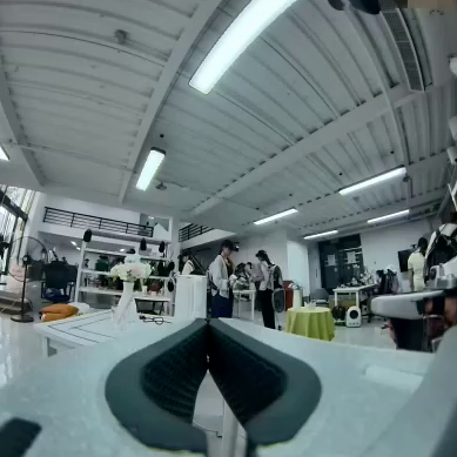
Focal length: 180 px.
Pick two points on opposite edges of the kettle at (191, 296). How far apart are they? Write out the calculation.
True size ≈ 13.4 cm
Edge pixels: (175, 296), (206, 296)
Apparent size = 206 − 175 = 31 px
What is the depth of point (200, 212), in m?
4.450
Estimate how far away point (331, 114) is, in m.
1.687
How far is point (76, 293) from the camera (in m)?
2.841
